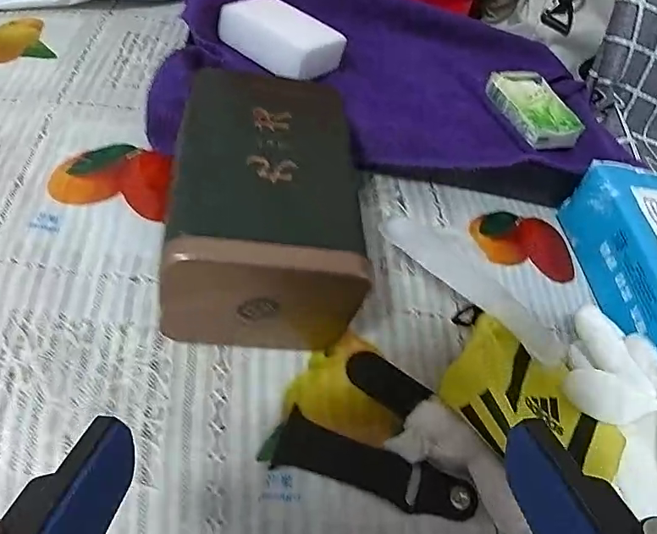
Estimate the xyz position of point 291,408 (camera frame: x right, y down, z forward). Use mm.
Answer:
(-16, 61, 219)

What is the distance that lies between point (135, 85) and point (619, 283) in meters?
0.336

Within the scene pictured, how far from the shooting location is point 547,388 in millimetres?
229

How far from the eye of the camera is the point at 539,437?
9.9 centimetres

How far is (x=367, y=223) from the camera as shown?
29.5cm

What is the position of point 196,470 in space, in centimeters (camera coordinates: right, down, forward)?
(-5.2, 8.0, 19.0)

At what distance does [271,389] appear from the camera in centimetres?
22.2

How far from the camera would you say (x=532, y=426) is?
0.104m

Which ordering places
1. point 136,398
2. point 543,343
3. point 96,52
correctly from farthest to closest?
point 96,52
point 543,343
point 136,398

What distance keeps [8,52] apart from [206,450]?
31.1 cm

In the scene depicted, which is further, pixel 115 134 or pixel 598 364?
pixel 115 134

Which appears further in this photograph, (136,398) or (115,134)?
(115,134)

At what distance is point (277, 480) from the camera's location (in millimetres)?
197

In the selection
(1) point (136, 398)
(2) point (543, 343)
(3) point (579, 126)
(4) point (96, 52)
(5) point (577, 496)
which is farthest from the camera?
(3) point (579, 126)

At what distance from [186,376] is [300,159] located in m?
0.104

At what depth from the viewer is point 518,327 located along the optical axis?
0.225 meters

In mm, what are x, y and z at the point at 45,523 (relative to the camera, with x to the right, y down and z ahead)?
(-46, 41, 68)

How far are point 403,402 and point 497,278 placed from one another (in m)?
0.107

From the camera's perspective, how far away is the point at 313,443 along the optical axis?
0.694ft

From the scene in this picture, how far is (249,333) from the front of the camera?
22.1 cm

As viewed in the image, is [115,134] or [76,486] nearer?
[76,486]

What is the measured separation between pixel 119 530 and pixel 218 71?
0.211 metres

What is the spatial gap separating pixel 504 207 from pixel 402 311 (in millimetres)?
127
